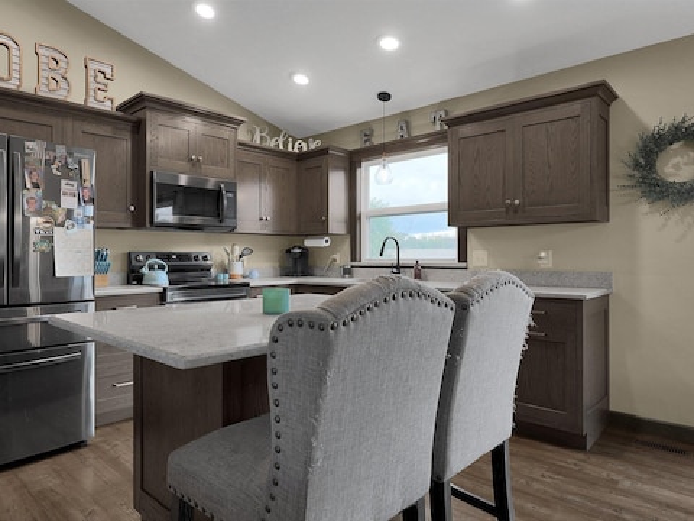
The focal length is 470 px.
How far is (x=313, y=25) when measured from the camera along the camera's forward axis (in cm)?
326

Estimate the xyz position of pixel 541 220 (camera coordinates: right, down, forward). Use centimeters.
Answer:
(124, -26, 314)

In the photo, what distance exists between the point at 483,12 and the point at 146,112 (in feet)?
7.75

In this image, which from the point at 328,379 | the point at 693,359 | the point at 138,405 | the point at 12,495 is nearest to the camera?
the point at 328,379

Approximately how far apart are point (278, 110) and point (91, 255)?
2.56 m

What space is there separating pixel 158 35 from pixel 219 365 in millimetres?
3256

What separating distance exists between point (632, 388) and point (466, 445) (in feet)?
7.58

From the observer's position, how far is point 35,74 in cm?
319

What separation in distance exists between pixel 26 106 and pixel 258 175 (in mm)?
1909

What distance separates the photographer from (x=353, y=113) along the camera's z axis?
4434mm

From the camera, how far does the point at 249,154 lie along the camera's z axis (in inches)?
167

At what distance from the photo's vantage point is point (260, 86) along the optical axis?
4165mm

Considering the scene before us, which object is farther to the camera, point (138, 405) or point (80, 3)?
point (80, 3)

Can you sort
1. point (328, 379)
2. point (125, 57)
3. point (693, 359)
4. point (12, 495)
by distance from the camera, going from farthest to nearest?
1. point (125, 57)
2. point (693, 359)
3. point (12, 495)
4. point (328, 379)

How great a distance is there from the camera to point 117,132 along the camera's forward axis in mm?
3323

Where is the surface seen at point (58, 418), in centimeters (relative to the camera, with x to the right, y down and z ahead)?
(-158, 87, 248)

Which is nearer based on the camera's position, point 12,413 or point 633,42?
point 12,413

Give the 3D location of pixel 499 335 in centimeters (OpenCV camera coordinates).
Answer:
(44, 22, 142)

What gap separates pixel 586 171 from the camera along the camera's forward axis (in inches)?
117

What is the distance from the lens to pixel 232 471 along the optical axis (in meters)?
1.04

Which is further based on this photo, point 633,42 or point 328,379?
point 633,42

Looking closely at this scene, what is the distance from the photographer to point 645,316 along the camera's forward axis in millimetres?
3091

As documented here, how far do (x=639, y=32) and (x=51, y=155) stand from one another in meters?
3.49
